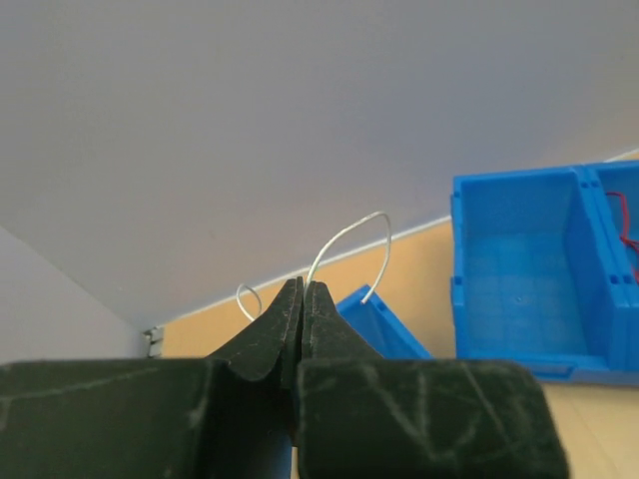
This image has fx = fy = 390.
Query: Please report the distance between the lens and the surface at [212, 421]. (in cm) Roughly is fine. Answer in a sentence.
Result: The distance from the camera to the surface at [212, 421] is 4 cm.
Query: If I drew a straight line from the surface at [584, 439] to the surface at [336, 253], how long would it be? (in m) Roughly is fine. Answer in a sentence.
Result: Taking depth into account, the surface at [584, 439] and the surface at [336, 253] are 0.39 m apart.
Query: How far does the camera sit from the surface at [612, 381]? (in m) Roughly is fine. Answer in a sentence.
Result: The distance from the camera to the surface at [612, 381] is 0.38 m.
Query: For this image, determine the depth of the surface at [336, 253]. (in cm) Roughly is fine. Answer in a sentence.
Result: The surface at [336, 253] has a depth from the camera of 64 cm.
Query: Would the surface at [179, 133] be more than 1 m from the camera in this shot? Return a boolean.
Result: False
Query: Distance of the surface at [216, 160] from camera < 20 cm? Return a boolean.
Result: False
